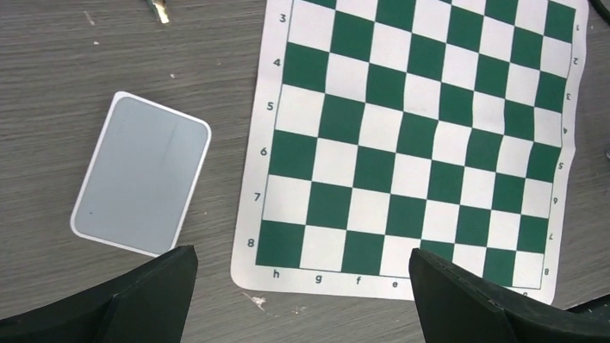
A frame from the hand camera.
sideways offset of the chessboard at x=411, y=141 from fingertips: right 3.8 inches
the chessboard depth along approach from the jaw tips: 7.1 inches
